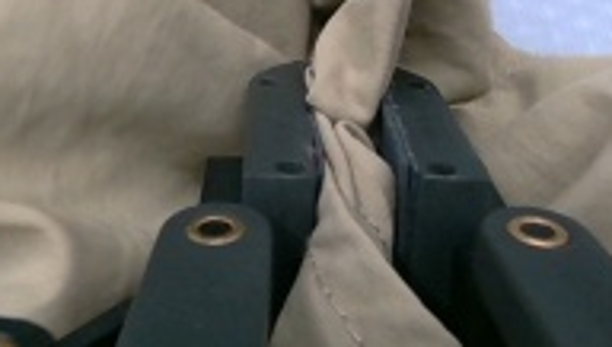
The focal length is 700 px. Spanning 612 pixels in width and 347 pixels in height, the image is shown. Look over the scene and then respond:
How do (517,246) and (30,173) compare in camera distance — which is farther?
(30,173)

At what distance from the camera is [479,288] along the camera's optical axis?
0.073m

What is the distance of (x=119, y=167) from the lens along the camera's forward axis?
0.345ft

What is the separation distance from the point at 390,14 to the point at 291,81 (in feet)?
0.070

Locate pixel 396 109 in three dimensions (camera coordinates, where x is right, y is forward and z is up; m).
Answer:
(0.012, 0.096, 0.009)

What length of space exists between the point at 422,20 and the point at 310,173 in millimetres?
50

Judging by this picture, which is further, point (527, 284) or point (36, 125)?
point (36, 125)

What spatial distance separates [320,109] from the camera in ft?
0.325

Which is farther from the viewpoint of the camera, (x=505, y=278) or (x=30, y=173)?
(x=30, y=173)

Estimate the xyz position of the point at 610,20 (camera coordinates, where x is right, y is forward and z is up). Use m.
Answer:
(0.095, 0.217, 0.048)

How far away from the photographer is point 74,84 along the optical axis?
9.5 cm

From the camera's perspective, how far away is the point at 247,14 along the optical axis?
5.24 inches

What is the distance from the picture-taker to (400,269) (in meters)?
0.086

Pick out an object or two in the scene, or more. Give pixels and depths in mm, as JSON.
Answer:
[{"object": "tan cloth", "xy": [81, 36], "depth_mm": 95}]

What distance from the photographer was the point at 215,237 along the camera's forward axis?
76 millimetres

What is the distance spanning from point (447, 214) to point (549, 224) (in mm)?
11

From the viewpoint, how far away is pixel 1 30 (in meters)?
0.091
